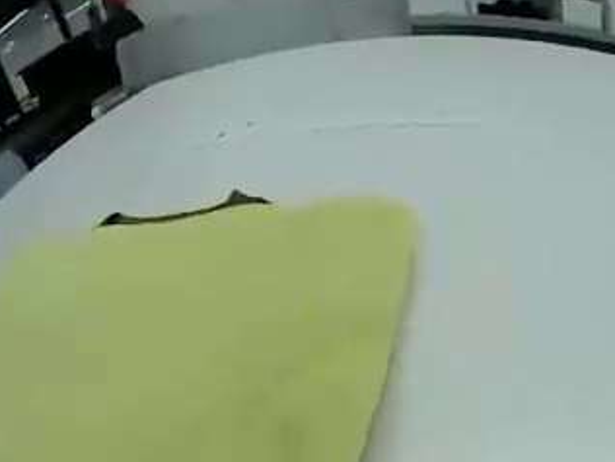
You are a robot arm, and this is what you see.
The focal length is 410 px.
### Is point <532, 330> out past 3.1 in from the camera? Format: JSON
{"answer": true}

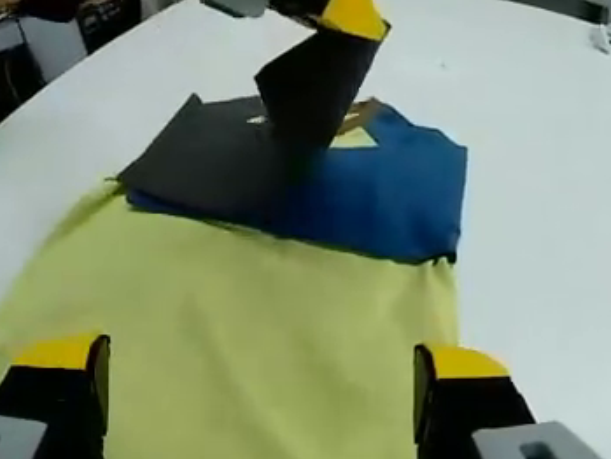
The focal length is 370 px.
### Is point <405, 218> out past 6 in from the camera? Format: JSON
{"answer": true}

